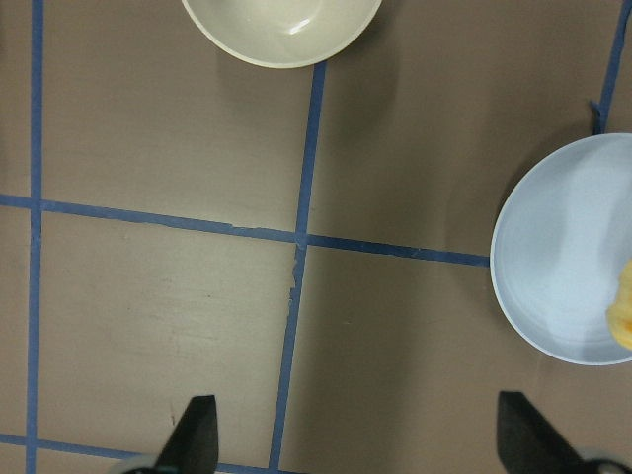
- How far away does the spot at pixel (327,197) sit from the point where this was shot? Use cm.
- 40.9 cm
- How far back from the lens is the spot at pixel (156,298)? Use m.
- 0.429 m
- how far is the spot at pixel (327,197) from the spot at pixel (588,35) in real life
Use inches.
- 10.1 in
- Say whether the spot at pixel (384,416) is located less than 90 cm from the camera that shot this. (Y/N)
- Y
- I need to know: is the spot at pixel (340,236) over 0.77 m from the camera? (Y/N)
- N
